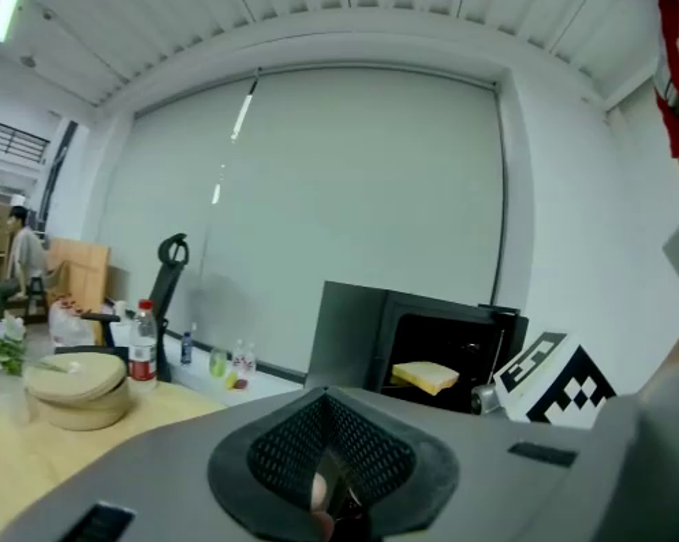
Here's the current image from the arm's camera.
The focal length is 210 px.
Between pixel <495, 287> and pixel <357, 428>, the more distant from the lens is pixel <495, 287>.
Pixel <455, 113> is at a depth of 105.1cm.
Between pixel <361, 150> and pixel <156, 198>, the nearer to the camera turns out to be pixel <361, 150>.
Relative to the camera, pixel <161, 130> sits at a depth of 134.0cm.
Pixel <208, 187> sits 120.5cm from the camera.
